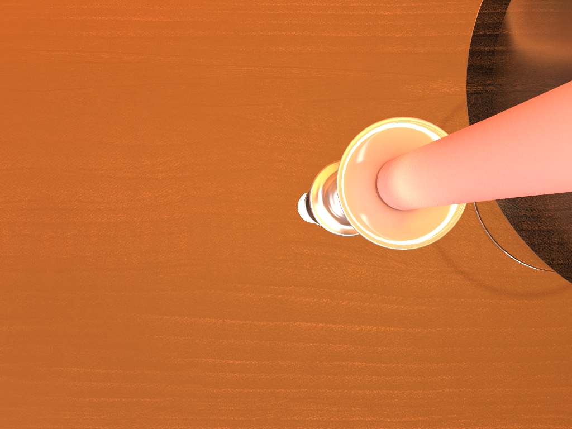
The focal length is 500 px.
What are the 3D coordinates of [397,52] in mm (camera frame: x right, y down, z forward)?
(63, -92, 282)

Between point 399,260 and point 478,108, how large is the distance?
0.10 metres

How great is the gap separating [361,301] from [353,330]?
0.02 m

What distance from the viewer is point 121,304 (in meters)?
0.28

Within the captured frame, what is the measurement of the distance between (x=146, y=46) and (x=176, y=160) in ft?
0.22

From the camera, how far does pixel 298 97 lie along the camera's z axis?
0.28 metres

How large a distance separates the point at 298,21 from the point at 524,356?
0.23 m

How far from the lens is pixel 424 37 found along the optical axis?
28 centimetres

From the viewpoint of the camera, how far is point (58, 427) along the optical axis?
0.93 feet

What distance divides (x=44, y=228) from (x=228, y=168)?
11cm

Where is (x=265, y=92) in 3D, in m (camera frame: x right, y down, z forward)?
(-0.01, -0.07, 0.28)

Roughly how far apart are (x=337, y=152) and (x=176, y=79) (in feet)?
0.33

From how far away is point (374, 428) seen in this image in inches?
11.1

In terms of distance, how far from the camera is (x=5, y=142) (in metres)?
0.28

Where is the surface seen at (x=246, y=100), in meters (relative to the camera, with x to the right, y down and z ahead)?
(-0.02, -0.06, 0.28)

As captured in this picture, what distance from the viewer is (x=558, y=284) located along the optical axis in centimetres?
28

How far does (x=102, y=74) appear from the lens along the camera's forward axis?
28cm

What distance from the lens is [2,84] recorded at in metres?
0.28
